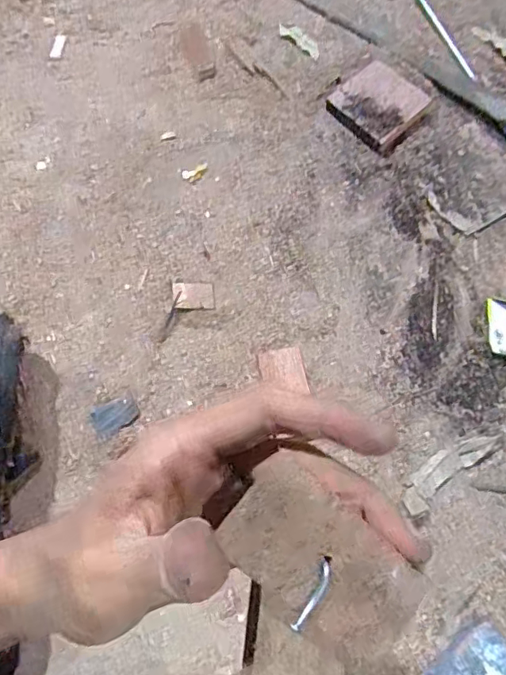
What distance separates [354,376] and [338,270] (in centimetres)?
10.3

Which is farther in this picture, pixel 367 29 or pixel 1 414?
pixel 367 29

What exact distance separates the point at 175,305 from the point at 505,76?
0.449 m

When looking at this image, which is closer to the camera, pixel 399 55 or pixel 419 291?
pixel 419 291

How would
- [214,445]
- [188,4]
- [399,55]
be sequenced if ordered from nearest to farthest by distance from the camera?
[214,445], [399,55], [188,4]

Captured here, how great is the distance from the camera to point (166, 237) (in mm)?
513

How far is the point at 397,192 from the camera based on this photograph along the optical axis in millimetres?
539

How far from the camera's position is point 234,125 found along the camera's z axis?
56.8cm

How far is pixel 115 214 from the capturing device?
52.5cm

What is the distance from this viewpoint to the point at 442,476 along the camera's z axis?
43.8 centimetres

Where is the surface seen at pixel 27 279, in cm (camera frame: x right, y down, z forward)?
(-20.6, -5.2, 49.3)

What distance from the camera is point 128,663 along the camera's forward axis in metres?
0.385

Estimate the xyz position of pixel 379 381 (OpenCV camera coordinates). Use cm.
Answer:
(10.9, 3.8, 46.6)

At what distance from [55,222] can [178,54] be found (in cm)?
25.1

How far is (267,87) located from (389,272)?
251 mm

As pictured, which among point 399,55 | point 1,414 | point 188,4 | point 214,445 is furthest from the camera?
point 188,4

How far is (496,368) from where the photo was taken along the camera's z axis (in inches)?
18.58

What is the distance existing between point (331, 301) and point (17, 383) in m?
0.270

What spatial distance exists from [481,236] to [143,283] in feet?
1.066

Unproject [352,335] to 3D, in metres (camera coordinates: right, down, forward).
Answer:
(0.089, -0.002, 0.482)

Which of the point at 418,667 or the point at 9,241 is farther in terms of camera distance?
the point at 9,241

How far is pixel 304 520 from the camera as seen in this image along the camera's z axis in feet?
0.541

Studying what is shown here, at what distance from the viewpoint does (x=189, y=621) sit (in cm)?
39.7
